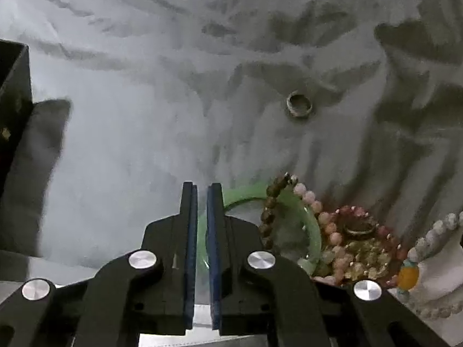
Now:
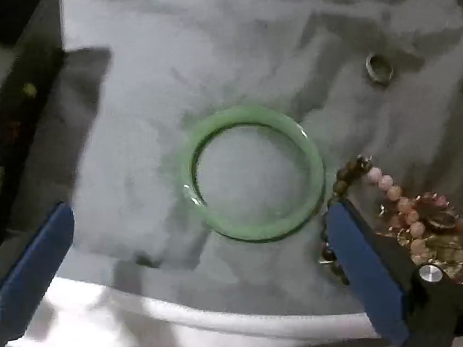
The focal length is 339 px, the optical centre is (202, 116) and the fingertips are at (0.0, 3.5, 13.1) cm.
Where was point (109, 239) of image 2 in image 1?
[70, 250]
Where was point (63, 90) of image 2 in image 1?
[32, 135]
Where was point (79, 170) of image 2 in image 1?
[46, 198]
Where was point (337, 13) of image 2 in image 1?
[262, 62]
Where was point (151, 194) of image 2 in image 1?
[103, 214]
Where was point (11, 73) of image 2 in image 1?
out of view
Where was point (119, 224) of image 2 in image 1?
[77, 238]
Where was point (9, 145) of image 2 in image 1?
out of view
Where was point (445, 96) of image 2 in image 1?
[361, 124]
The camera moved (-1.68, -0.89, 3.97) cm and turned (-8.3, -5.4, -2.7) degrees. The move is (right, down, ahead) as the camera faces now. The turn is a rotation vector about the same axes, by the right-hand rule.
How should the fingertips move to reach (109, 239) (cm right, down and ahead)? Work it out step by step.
Match in image 1: (70, 250)
Lens distortion: too large to triangulate
Depth ≈ 14.9 cm
Right of the camera ≈ -4.4 cm
Down from the camera ≈ 5.8 cm
Offset = (right, down, depth) − fingertips = (-4.4, 5.8, 14.9) − (0.0, 3.5, 13.1) = (-4.4, 2.3, 1.8) cm
Between the fingers? no
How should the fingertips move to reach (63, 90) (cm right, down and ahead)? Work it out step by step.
Match in image 1: (32, 135)
Lens distortion: too large to triangulate
Depth ≈ 19.8 cm
Right of the camera ≈ -8.7 cm
Down from the camera ≈ -1.6 cm
Offset = (right, down, depth) − fingertips = (-8.7, -1.6, 19.8) − (0.0, 3.5, 13.1) = (-8.7, -5.1, 6.7) cm
Between the fingers? no
